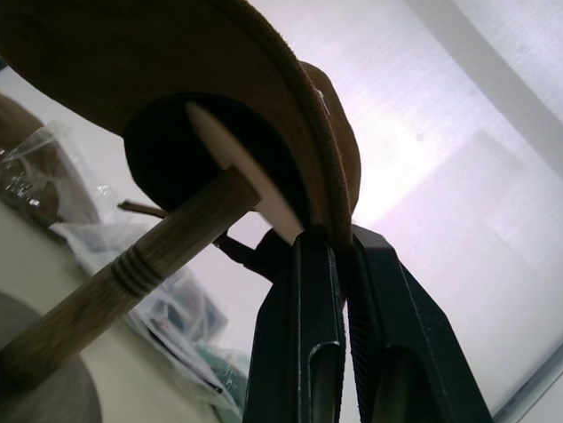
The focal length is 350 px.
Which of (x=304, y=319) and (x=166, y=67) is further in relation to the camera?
(x=166, y=67)

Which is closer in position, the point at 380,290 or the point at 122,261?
the point at 380,290

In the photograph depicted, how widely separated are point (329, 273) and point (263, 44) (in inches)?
1.90

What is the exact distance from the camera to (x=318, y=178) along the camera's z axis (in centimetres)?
8.6

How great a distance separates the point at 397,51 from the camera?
713 mm

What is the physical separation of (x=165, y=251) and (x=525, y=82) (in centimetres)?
85.3

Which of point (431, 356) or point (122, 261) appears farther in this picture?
point (122, 261)

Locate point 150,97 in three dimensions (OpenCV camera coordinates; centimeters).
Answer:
(-5.3, -4.6, 14.1)

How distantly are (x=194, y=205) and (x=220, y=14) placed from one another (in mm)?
85

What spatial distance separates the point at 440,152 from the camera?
0.713 metres

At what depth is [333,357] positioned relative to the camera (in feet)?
0.199

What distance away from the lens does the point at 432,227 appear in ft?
2.326

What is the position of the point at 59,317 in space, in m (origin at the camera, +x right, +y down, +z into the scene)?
(-0.085, 0.041, 0.131)

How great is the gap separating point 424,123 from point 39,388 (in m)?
0.735

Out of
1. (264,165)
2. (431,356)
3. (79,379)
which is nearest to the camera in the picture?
(431,356)

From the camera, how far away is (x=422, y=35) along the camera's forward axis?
718 millimetres

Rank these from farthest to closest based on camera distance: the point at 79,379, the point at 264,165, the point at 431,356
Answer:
the point at 79,379 > the point at 264,165 > the point at 431,356

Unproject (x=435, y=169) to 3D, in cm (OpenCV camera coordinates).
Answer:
(31.2, -8.5, 71.1)

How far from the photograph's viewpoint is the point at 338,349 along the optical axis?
0.061 meters

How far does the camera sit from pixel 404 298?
0.218 feet

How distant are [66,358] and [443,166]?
0.727 metres

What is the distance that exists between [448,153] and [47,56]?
730 millimetres

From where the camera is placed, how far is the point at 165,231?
139mm
